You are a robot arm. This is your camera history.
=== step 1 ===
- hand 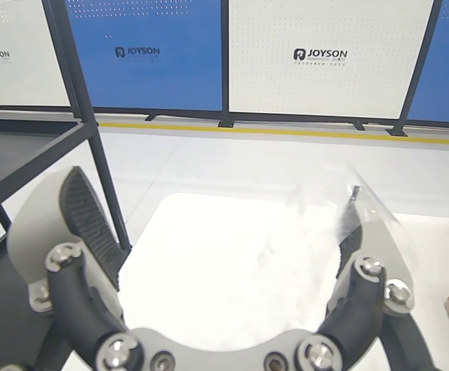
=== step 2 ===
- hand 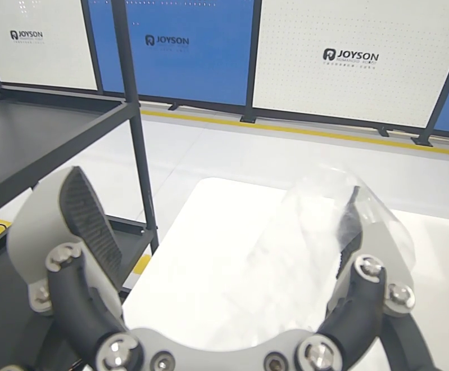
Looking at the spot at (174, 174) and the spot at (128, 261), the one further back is the spot at (174, 174).
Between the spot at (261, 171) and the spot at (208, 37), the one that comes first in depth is the spot at (261, 171).
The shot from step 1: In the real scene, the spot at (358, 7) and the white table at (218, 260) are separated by 2.25 m, point to point.
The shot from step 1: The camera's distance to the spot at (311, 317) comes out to 0.30 m.
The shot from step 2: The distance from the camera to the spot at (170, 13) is 2.08 m.
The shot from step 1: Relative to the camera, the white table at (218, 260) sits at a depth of 0.37 m.
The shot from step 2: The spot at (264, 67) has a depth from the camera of 2.18 m.
